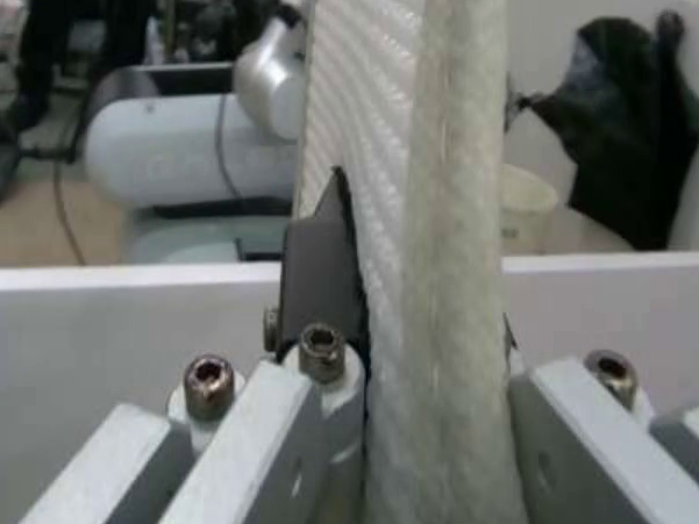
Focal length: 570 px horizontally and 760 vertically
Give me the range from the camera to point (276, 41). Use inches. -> I'd estimate 31.5 in.
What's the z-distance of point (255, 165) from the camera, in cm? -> Estimated at 95.9 cm.
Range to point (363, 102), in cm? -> Approximately 13.2 cm.
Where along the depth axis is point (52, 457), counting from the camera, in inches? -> The camera is 20.5 in from point (52, 457).
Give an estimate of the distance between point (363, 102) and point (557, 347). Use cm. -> My estimate is 64.2 cm.
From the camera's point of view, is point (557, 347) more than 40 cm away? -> yes
